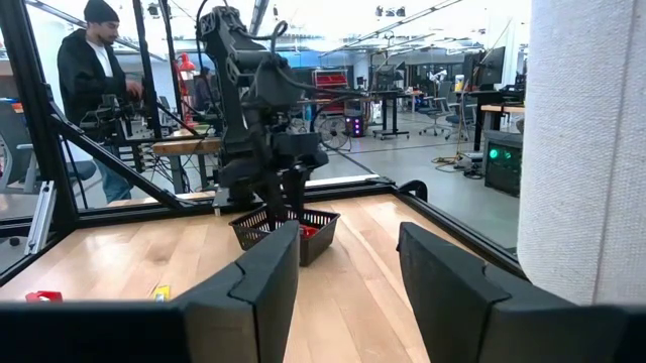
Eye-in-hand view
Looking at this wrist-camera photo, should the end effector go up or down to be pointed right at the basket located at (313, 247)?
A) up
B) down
B) down
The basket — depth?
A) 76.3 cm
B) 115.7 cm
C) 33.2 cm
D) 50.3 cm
D) 50.3 cm
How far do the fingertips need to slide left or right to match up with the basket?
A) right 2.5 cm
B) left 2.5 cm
B) left 2.5 cm
